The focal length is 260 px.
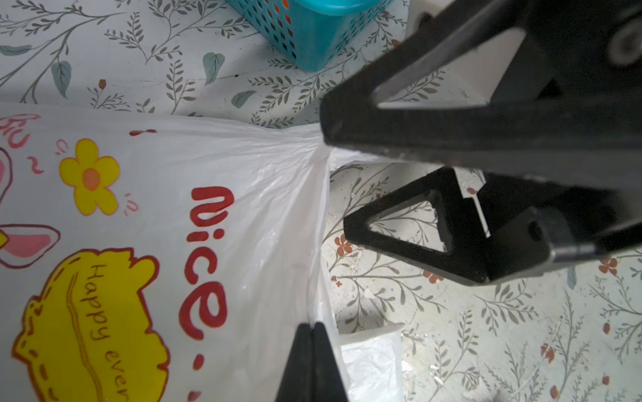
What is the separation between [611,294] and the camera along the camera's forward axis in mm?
239

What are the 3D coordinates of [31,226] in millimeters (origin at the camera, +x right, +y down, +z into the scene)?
(-187, 15, 160)

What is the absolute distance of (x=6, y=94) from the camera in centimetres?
18.5

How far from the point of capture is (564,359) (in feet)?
0.72

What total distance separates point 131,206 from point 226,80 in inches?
4.77

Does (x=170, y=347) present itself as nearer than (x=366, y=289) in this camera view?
Yes

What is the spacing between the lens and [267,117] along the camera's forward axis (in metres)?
0.22

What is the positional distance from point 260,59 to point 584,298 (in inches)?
13.35

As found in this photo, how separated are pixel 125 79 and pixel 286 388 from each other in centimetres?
24.7

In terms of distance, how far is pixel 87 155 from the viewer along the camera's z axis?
0.556ft

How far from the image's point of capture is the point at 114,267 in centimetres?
16.4

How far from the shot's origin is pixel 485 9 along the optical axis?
0.06m

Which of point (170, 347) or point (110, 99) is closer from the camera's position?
point (170, 347)

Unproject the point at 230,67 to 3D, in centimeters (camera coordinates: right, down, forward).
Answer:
(-8.1, -11.1, 22.2)

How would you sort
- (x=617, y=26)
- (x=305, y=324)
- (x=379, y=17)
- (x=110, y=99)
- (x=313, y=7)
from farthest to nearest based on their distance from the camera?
(x=379, y=17)
(x=110, y=99)
(x=313, y=7)
(x=305, y=324)
(x=617, y=26)

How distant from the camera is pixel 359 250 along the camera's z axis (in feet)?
0.69

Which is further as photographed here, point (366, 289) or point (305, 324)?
point (366, 289)

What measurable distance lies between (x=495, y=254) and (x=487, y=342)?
128 mm

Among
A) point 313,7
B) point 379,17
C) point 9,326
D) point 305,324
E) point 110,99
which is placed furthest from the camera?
point 379,17

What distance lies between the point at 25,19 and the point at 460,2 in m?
0.33

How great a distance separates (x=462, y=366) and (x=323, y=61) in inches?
9.79

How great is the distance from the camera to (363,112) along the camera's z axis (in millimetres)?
66

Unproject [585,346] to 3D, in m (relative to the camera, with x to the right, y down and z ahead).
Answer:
(0.213, 0.109, 0.225)
